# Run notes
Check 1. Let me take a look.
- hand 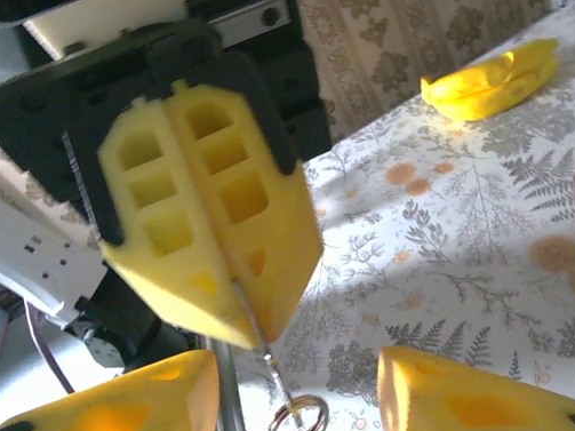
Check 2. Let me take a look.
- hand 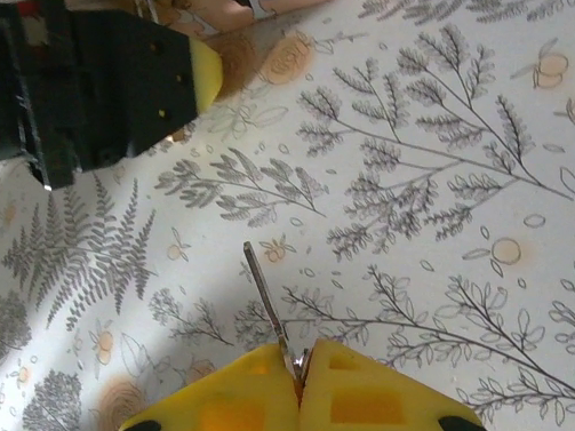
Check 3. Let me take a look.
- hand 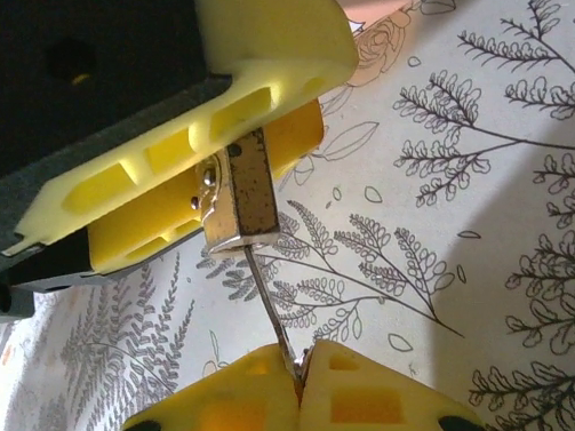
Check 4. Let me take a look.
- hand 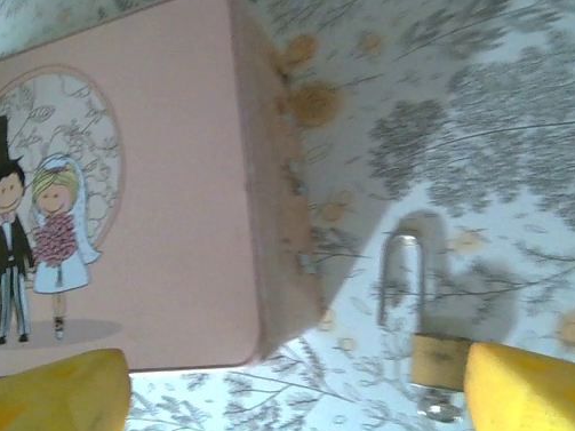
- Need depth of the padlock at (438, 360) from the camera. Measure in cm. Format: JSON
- {"estimate_cm": 22.7}
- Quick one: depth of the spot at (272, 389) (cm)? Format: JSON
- {"estimate_cm": 26.8}
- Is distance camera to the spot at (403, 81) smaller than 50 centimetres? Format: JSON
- {"estimate": true}
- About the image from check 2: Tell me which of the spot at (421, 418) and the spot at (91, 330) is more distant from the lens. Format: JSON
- {"estimate": "spot at (91, 330)"}
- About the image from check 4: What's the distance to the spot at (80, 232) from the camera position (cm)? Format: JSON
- {"estimate_cm": 21.9}
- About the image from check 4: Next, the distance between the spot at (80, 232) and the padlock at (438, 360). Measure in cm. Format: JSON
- {"estimate_cm": 18.9}
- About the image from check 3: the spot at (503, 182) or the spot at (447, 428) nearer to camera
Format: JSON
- {"estimate": "spot at (447, 428)"}
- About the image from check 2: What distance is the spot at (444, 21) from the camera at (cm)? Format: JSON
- {"estimate_cm": 18.2}
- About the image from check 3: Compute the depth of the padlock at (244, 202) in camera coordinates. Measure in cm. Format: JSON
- {"estimate_cm": 7.6}
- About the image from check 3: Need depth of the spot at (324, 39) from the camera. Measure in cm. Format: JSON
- {"estimate_cm": 7.2}
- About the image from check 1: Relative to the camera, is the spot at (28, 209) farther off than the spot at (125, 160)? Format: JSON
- {"estimate": true}
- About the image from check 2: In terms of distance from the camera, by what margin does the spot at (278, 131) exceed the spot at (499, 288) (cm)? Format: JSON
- {"estimate_cm": 6.4}
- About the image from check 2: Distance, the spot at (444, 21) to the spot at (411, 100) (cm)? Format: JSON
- {"estimate_cm": 3.6}
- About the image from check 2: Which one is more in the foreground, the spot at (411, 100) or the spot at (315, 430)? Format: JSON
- {"estimate": "spot at (315, 430)"}
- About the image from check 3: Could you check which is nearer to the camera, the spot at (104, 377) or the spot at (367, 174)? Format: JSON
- {"estimate": "spot at (367, 174)"}
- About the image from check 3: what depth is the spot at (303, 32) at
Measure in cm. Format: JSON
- {"estimate_cm": 6.7}
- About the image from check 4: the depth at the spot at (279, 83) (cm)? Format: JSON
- {"estimate_cm": 25.3}
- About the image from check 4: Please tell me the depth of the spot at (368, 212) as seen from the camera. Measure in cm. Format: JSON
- {"estimate_cm": 25.9}
